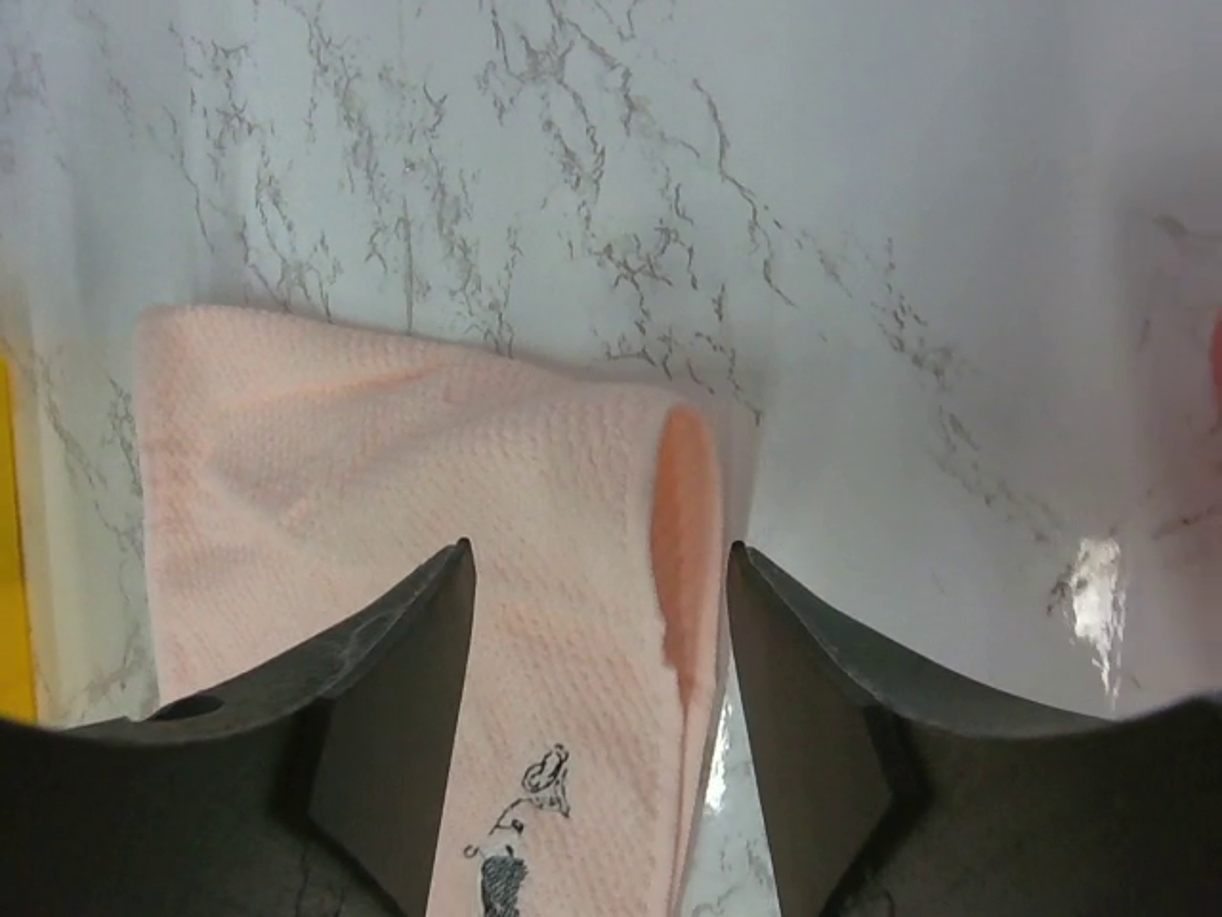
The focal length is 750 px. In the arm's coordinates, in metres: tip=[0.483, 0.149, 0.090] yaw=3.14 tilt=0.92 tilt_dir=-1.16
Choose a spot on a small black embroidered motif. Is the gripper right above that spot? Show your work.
Small black embroidered motif: at (545, 782)
Going straight down, the gripper lands at: (713, 523)
Gap right in the picture ≈ -0.065 m
Gap up in the picture ≈ -0.094 m
Picture right, in the arm's axes = (cos(yaw), sin(yaw)) = (cos(3.14), sin(3.14)) = (-1.000, 0.002)
Picture up, in the arm's axes = (-sin(yaw), cos(yaw)) = (-0.002, -1.000)
Move = gap right * picture right + gap up * picture up = -0.065 * (-1.000, 0.002) + (-0.094) * (-0.002, -1.000) = (0.065, 0.094) m
Target = tip + move = (0.483, 0.149) + (0.065, 0.094) = (0.548, 0.243) m
Length of the move = sqrt(0.065^2 + 0.094^2) = 0.114 m
Lined up (within 0.02 m)? 0.114 >= 0.02, so no
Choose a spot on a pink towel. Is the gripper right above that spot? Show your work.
Pink towel: at (316, 457)
Going straight down, the gripper lands at: (713, 523)
Gap right in the picture ≈ -0.160 m
Gap up in the picture ≈ 0.017 m
Picture right, in the arm's axes = (cos(yaw), sin(yaw)) = (cos(3.14), sin(3.14)) = (-1.000, 0.002)
Picture up, in the arm's axes = (-sin(yaw), cos(yaw)) = (-0.002, -1.000)
Move = gap right * picture right + gap up * picture up = -0.160 * (-1.000, 0.002) + 0.017 * (-0.002, -1.000) = (0.160, -0.017) m
Target = tip + move = (0.483, 0.149) + (0.160, -0.017) = (0.643, 0.132) m
Length of the move = sqrt(0.160^2 + (-0.017)^2) = 0.161 m
Lined up (within 0.02 m)? 0.161 >= 0.02, so no
